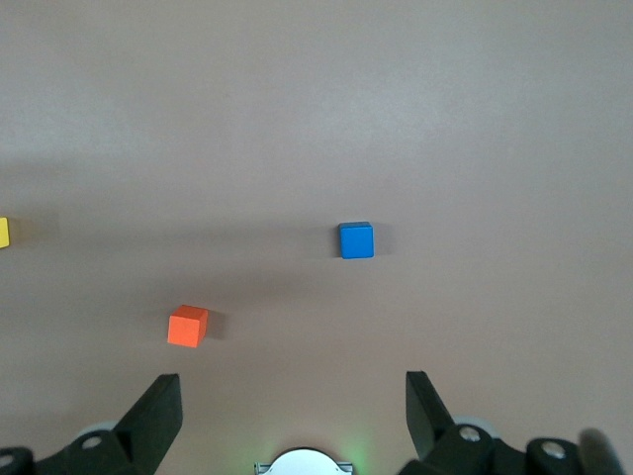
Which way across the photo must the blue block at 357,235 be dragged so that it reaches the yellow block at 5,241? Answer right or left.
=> left
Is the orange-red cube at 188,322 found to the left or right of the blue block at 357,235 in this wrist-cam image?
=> left
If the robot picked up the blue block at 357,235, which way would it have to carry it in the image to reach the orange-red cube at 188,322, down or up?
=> down
